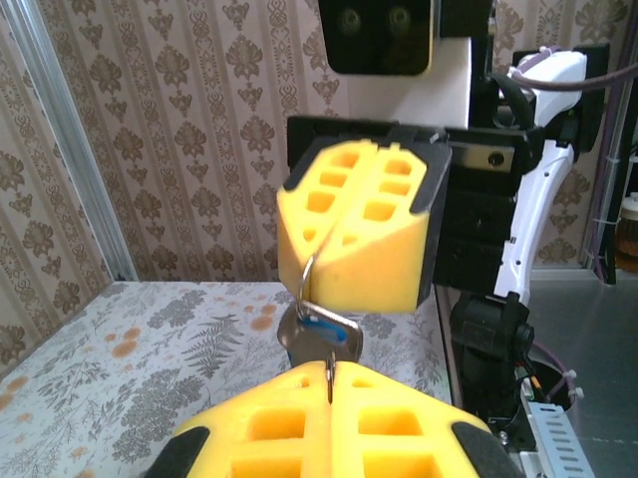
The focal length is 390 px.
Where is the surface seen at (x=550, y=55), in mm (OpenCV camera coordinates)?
(256, -207, 431)

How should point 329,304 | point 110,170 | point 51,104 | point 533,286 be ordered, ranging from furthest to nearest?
point 110,170 → point 51,104 → point 533,286 → point 329,304

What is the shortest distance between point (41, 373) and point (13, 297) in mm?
162

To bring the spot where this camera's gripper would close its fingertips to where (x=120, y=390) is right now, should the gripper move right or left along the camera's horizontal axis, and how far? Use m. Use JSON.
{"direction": "left", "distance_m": 0.306}

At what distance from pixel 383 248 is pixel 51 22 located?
0.89 metres

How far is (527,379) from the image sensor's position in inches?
20.46

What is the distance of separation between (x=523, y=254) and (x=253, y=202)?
53.3 cm

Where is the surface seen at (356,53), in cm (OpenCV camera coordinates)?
(1.3, -7.2, 15.0)

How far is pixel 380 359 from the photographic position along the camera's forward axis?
58.2cm

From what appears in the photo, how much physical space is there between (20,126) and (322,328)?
85.3 cm

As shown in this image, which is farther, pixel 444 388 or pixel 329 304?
pixel 444 388

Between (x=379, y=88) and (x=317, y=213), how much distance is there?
0.237ft

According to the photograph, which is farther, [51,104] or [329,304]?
[51,104]

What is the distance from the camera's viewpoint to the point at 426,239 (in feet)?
0.38

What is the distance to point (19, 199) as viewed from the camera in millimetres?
705

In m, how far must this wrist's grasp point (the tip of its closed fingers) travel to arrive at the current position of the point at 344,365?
0.009

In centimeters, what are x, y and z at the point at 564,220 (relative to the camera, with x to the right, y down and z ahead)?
(44.9, -3.5, 71.3)

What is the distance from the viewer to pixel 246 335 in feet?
2.19

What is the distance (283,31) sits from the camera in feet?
2.13

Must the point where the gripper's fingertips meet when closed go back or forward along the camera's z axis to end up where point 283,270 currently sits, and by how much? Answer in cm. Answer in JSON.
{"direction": "forward", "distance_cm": 2.6}

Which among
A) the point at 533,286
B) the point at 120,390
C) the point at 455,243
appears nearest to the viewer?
the point at 455,243

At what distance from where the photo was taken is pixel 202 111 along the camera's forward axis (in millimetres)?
738

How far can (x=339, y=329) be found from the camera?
0.11 m

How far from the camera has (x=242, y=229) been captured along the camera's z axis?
84.4 cm

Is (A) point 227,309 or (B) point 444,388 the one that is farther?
(A) point 227,309

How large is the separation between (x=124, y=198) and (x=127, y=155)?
4.08 inches

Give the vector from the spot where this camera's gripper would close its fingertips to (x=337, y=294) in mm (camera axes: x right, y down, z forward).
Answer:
(2, -19, 13)
